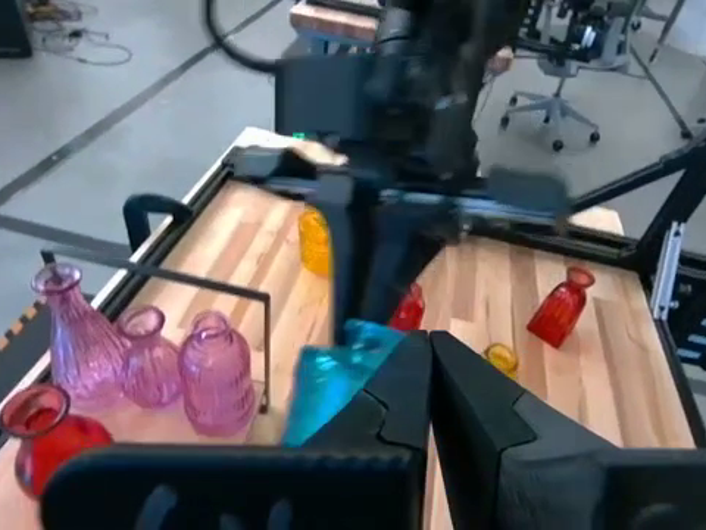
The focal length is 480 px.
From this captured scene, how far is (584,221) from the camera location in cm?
86.3

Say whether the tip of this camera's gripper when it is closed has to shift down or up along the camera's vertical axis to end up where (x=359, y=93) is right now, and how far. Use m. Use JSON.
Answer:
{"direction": "up", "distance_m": 0.089}

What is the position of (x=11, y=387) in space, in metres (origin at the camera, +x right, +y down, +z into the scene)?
(-0.971, 0.351, 1.422)

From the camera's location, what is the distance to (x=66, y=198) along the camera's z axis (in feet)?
6.87

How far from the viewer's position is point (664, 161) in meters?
0.66

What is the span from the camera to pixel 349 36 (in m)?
1.62

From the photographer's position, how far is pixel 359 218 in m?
0.24

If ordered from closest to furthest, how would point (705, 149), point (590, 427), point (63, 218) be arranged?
1. point (590, 427)
2. point (705, 149)
3. point (63, 218)

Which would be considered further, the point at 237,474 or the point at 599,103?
the point at 599,103

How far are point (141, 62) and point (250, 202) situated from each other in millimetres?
2887

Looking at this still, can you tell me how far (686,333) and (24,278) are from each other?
198.4 centimetres

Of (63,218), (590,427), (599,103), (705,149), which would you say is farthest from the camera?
(599,103)

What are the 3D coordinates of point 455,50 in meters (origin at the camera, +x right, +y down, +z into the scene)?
(0.051, -0.105, 0.231)

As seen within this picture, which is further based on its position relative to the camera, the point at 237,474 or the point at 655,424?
the point at 655,424

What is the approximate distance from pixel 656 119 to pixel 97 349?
435.2 cm

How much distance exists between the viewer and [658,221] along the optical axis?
721 millimetres

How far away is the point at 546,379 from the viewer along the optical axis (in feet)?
1.96

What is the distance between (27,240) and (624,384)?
6.740ft

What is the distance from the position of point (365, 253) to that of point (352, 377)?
6.6 centimetres

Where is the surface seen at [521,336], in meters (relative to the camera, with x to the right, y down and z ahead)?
(0.236, 0.100, 0.648)

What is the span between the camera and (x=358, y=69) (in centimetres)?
18.9

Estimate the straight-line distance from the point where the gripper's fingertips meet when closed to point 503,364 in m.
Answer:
0.41

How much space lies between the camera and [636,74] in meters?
4.41

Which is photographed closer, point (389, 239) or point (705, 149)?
point (389, 239)

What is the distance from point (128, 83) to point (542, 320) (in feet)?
9.91

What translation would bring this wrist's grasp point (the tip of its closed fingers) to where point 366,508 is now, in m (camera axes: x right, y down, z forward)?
(-0.018, -0.002, -0.073)

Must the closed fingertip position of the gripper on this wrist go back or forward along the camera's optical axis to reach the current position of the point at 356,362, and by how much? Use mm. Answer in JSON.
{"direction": "forward", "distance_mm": 113}
